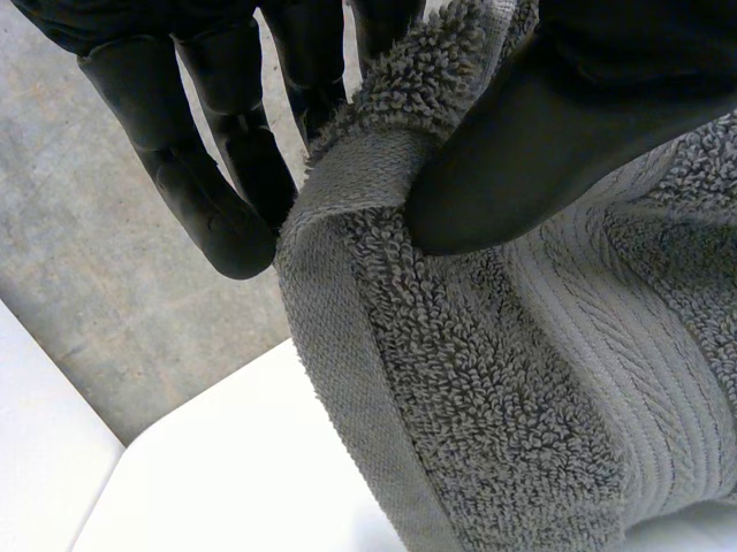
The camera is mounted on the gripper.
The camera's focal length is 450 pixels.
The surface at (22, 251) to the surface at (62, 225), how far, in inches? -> My estimate is 2.2 inches.
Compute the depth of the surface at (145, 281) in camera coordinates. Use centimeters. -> Somewhere near 57.9 centimeters.
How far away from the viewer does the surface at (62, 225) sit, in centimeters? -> Close to 54.7 centimeters.
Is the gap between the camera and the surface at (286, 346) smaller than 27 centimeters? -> No.
